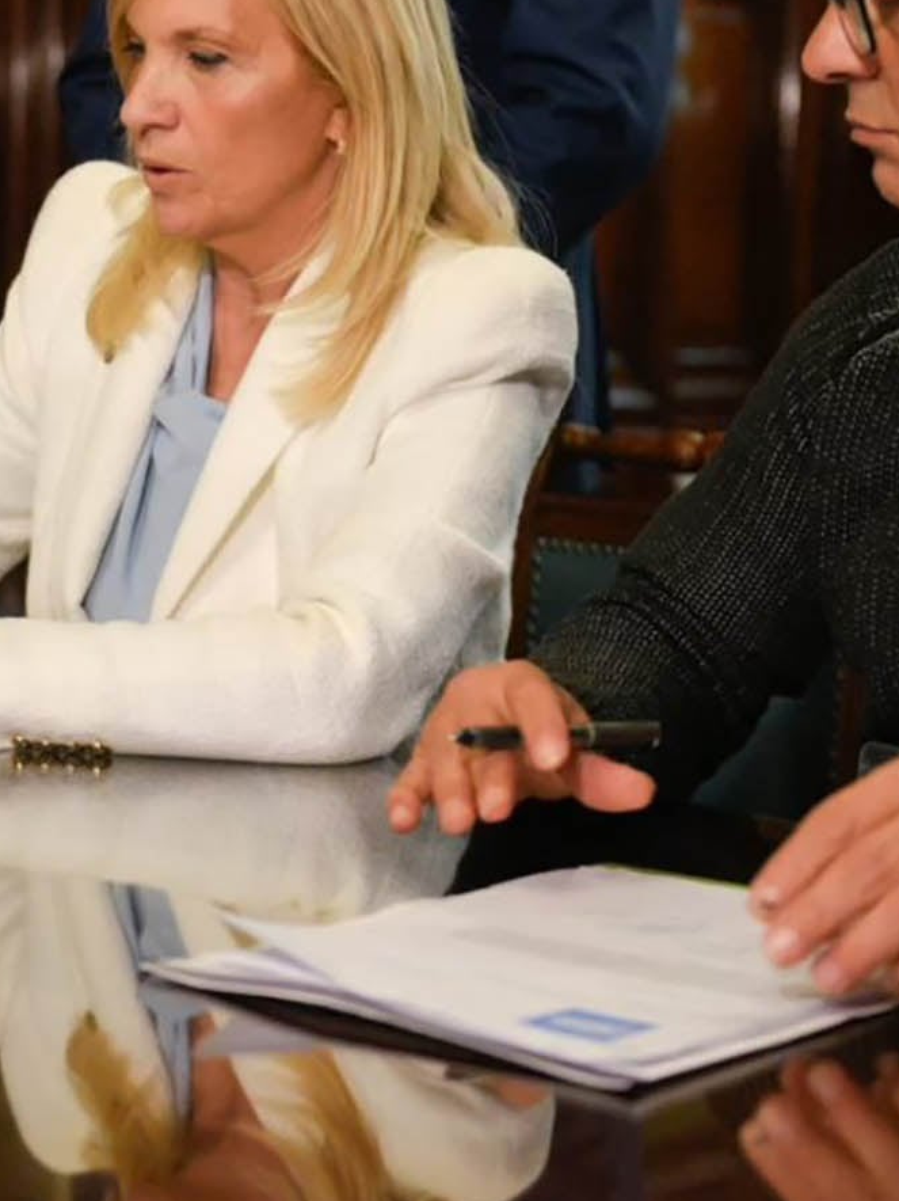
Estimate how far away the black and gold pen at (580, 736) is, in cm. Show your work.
Edges: (455, 737), (661, 737)
Real size parallel to the image plane: about 10.2 cm
Apparent size = 661 - 455 = 206 px
Focal length: about 2920 px
Depth = focal length * real size / apparent size = 2920 * 10.2 / 206 = 144.6 cm
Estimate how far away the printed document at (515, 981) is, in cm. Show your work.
Edges: (146, 971), (805, 971)
Real size parallel to the image plane: about 26.0 cm
Apparent size = 805 - 146 = 659 px
Depth = focal length * real size / apparent size = 2920 * 26.0 / 659 = 115.2 cm
